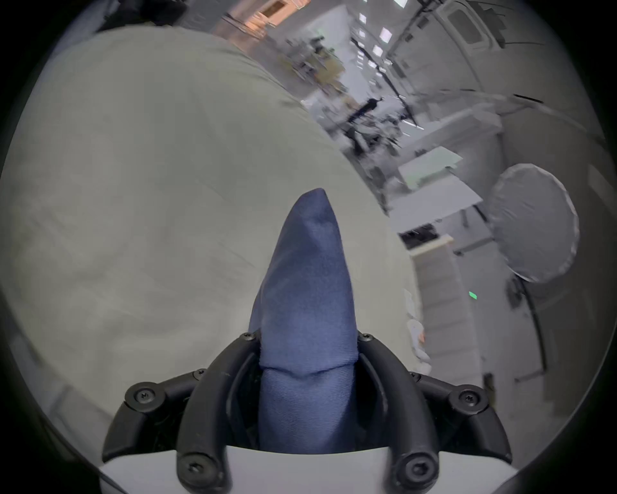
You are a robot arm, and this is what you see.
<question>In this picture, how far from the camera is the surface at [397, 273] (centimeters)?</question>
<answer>about 92.9 centimeters</answer>
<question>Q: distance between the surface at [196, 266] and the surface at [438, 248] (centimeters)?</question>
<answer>about 146.0 centimeters</answer>
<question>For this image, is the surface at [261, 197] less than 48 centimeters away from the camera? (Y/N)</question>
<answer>Y</answer>
